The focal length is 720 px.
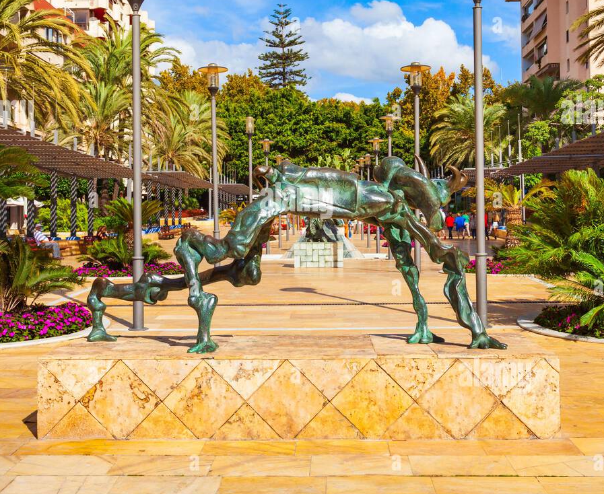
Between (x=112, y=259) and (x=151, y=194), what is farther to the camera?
(x=151, y=194)

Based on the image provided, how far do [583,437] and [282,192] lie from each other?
10.2ft

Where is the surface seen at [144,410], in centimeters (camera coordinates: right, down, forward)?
(-124, 129, 569)

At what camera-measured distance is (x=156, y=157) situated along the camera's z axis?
4865 cm

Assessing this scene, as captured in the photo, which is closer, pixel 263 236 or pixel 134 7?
pixel 263 236

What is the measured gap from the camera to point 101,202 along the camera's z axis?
33.3 m

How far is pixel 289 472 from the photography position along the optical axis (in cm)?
497

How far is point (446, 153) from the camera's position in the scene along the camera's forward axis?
51.8 meters

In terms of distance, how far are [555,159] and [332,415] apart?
21670 millimetres

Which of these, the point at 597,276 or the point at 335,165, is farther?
the point at 335,165

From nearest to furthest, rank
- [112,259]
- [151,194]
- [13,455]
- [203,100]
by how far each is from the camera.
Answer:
[13,455] → [112,259] → [151,194] → [203,100]

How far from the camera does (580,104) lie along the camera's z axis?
35.6 meters

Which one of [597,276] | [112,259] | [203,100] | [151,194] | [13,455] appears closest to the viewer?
[13,455]

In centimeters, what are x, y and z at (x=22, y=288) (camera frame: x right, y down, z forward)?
(-423, 63, 1089)

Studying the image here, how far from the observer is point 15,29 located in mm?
21735

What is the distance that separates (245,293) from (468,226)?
18698mm

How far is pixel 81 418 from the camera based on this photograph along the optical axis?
5687mm

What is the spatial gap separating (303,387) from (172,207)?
42195 mm

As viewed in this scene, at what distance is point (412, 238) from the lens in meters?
6.40

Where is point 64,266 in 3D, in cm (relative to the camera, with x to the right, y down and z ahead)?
(-377, 31, 1140)

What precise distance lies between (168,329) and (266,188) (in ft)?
17.8

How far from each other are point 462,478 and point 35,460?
9.95 ft

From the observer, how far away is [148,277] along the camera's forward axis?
6.32 m
